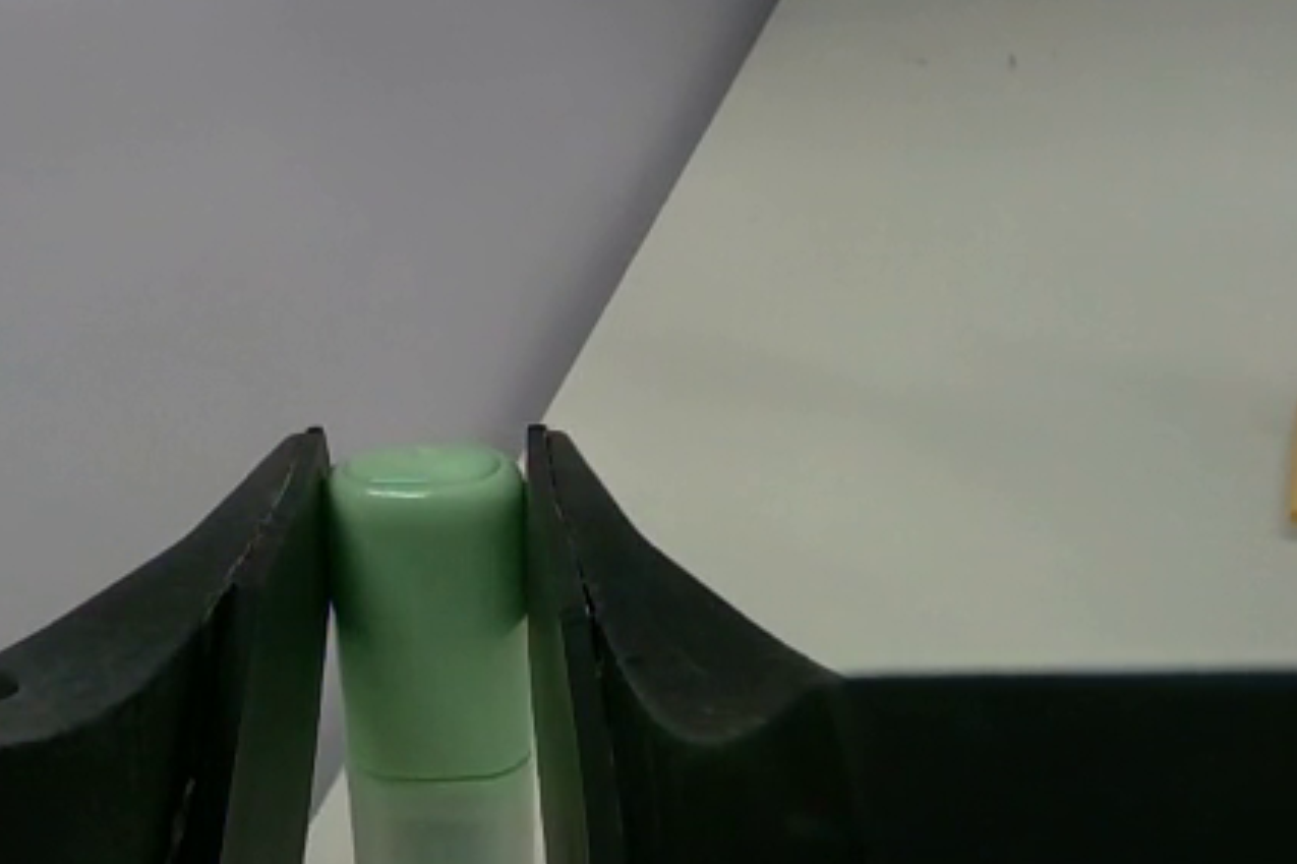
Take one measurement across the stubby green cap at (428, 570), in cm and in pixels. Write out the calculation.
Actual span ≈ 4.3 cm
Edge pixels: (425, 447), (435, 776)
Span in pixels = √((435 − 425)² + (776 − 447)²) = 329 px
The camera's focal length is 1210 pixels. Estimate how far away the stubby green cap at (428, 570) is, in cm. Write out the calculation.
Depth = focal length × actual span / span in pixels = 1210 × 4.3 / 329 = 15.8 cm
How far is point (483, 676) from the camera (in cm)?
15.0
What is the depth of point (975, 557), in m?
0.420
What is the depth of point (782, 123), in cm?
63.9
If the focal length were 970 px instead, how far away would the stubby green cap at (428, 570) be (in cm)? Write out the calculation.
Depth = focal length × actual span / span in pixels = 970 × 4.3 / 329 = 12.7 cm
